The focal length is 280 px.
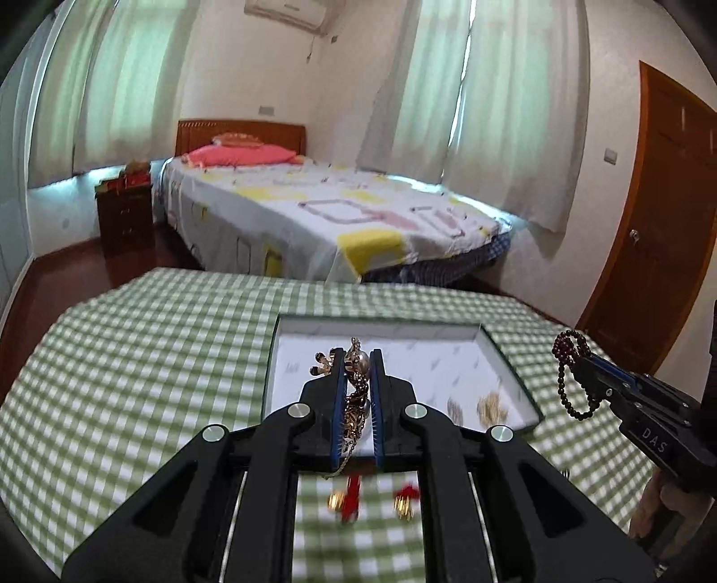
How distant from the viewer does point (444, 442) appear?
6.2cm

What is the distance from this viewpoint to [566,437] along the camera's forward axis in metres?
0.274

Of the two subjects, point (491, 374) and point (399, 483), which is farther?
point (491, 374)

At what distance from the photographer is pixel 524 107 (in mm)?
1209

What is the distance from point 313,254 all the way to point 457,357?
1.270ft

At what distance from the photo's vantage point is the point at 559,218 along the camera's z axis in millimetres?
1302

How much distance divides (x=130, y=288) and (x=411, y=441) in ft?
2.000

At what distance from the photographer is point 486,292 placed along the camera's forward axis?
1.818 metres

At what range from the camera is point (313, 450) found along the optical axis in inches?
2.50

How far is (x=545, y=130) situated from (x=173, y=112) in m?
2.637

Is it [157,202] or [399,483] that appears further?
[157,202]

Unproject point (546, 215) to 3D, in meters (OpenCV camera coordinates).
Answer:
(1.139, -0.451, 1.362)

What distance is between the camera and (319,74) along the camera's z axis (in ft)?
7.494

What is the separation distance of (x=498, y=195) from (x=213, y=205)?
1.586 m

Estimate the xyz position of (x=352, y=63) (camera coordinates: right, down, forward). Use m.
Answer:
(-0.065, -2.167, 2.008)

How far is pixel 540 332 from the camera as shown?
0.526 m

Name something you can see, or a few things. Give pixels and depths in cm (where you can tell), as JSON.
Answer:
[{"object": "checked cloth", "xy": [135, 359], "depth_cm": 27.8}, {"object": "shallow box", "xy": [507, 359]}]

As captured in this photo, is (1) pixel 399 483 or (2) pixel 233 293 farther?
(2) pixel 233 293
